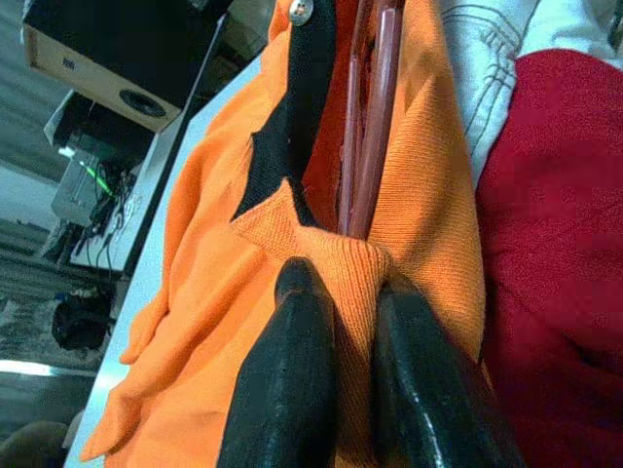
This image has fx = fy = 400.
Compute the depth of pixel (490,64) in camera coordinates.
177 millimetres
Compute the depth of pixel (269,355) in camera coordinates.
65 millimetres
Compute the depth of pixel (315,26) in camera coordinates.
146 millimetres
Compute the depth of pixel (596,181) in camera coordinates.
149 millimetres
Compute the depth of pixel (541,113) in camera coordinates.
167 millimetres
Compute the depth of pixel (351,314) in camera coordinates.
74 millimetres
